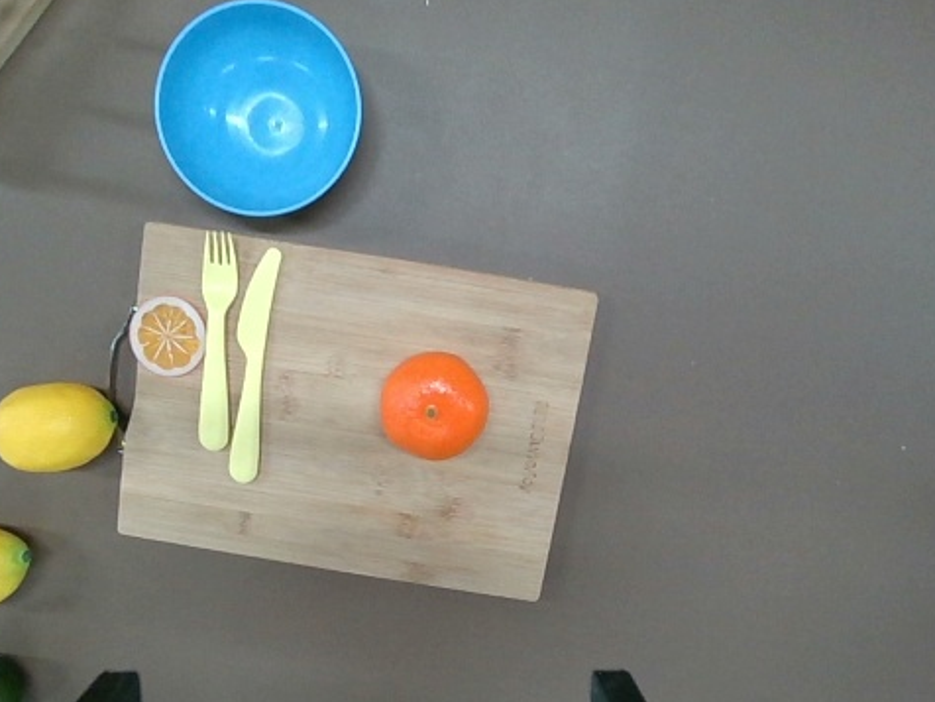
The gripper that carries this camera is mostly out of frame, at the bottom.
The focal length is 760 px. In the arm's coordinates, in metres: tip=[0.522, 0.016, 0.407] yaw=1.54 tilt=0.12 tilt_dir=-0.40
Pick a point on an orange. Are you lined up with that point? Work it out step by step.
Orange: pixel (435, 402)
Spot straight below the gripper: (423, 390)
Error right in the picture ~ 0.007 m
Error up in the picture ~ -0.008 m
Picture right, in the arm's axes = (cos(yaw), sin(yaw)) = (cos(1.54), sin(1.54)) = (0.031, 1.000)
Picture up, in the arm's axes = (-sin(yaw), cos(yaw)) = (-1.000, 0.031)
Move = error right * picture right + error up * picture up = 0.007 * (0.031, 1.000) + (-0.008) * (-1.000, 0.031) = (0.008, 0.007) m
Goal = tip + move = (0.522, 0.016) + (0.008, 0.007) = (0.530, 0.023) m
Distance to move = sqrt(0.008**2 + 0.007**2) = 0.011 m
Lined up (within 0.02 m)? 0.011 < 0.02, so yes
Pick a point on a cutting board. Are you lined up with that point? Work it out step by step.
Cutting board: pixel (338, 500)
Spot straight below the gripper: (423, 390)
Error right in the picture ~ -0.067 m
Error up in the picture ~ -0.094 m
Picture right, in the arm's axes = (cos(yaw), sin(yaw)) = (cos(1.54), sin(1.54)) = (0.031, 1.000)
Picture up, in the arm's axes = (-sin(yaw), cos(yaw)) = (-1.000, 0.031)
Move = error right * picture right + error up * picture up = -0.067 * (0.031, 1.000) + (-0.094) * (-1.000, 0.031) = (0.092, -0.070) m
Goal = tip + move = (0.522, 0.016) + (0.092, -0.070) = (0.614, -0.054) m
Distance to move = sqrt(0.092**2 + (-0.070)**2) = 0.116 m
Lined up (within 0.02 m)? 0.116 >= 0.02, so no
